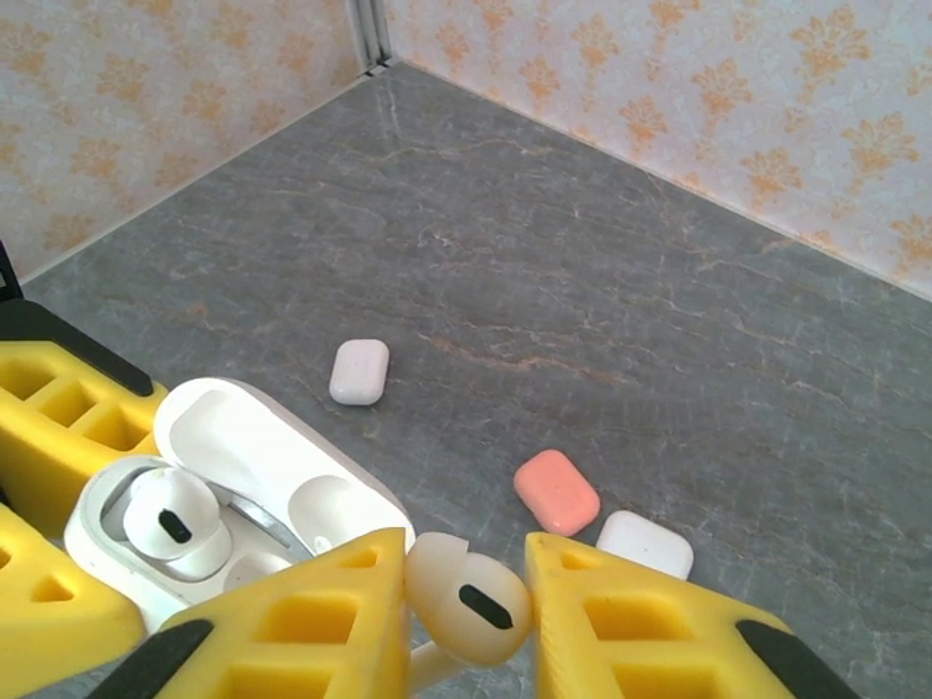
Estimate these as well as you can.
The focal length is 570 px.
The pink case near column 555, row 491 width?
5.7cm
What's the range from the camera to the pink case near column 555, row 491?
39.6cm
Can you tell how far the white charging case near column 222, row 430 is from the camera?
11.4cm
